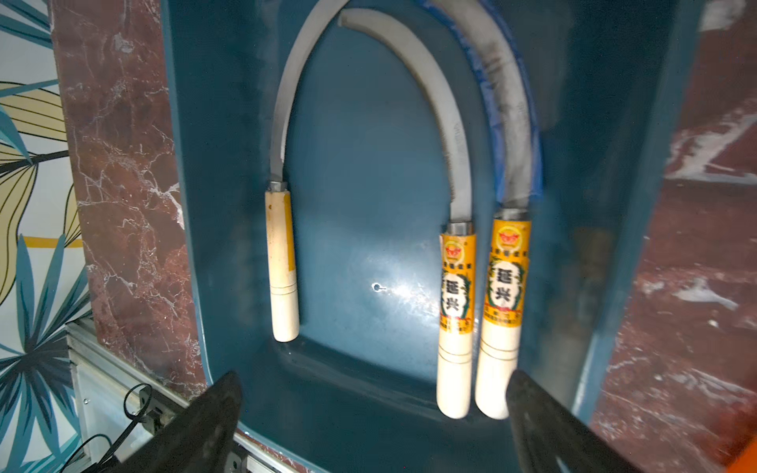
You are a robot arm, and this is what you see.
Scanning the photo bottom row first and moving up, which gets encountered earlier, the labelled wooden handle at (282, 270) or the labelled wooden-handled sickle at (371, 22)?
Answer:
The labelled wooden handle
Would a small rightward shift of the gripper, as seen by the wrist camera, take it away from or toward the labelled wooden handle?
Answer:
Away from
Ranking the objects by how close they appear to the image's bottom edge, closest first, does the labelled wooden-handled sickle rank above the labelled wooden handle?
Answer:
No
